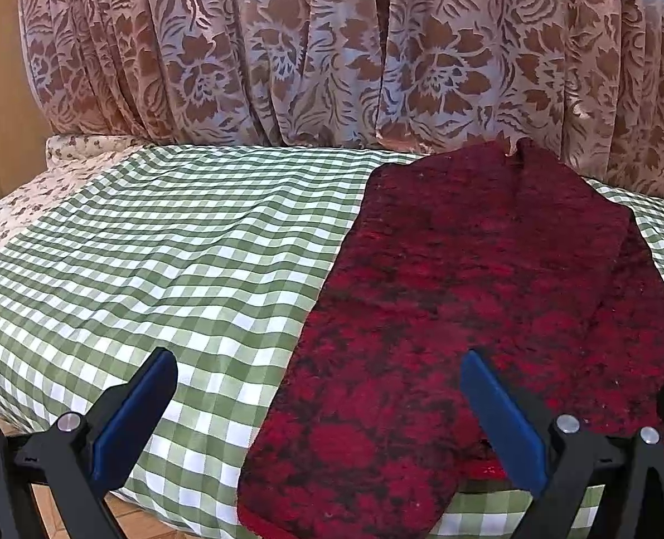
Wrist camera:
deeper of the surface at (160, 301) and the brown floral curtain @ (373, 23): The brown floral curtain @ (373, 23).
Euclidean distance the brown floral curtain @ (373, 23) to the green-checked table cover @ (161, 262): 46.7 centimetres.
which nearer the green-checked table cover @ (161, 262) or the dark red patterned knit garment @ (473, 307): The dark red patterned knit garment.
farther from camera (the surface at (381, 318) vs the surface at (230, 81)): The surface at (230, 81).
